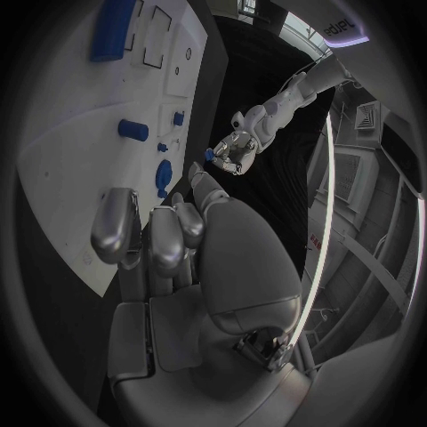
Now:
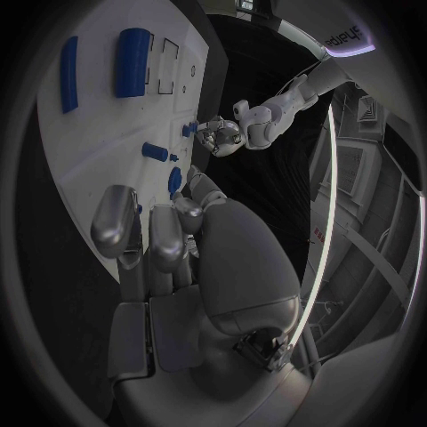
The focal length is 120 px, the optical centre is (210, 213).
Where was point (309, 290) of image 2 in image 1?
[305, 297]
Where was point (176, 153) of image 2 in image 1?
[166, 143]
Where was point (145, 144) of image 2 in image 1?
[123, 121]
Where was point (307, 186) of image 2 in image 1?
[304, 191]
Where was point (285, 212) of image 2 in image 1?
[282, 217]
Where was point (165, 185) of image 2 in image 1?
[152, 179]
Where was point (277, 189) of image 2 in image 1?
[275, 194]
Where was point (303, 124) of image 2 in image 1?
[302, 129]
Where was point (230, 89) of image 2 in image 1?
[229, 90]
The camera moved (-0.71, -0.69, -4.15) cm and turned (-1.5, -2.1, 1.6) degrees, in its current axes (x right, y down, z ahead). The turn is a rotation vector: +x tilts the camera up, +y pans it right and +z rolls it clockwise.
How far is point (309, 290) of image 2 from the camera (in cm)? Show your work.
In image 1: (305, 297)
Lens distortion: too large to triangulate
Depth ≈ 179.8 cm
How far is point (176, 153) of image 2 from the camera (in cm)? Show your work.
In image 1: (166, 143)
Lens distortion: too large to triangulate
Depth ≈ 28.8 cm
